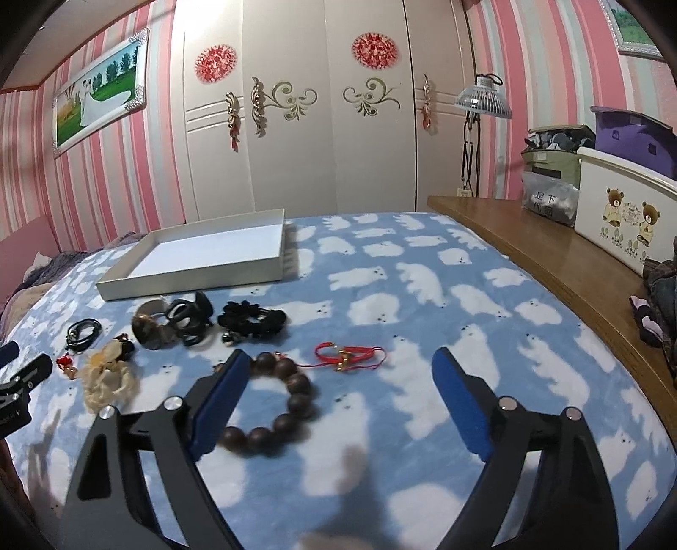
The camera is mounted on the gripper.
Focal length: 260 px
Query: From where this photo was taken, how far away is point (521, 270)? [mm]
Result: 331
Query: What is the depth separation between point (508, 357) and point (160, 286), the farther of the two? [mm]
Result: 112
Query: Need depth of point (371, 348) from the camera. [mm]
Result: 221
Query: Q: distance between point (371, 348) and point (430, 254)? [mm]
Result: 214
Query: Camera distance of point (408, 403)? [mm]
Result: 172
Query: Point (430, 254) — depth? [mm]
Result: 377
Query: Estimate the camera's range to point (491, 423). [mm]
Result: 61
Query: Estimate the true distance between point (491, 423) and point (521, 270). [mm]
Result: 363
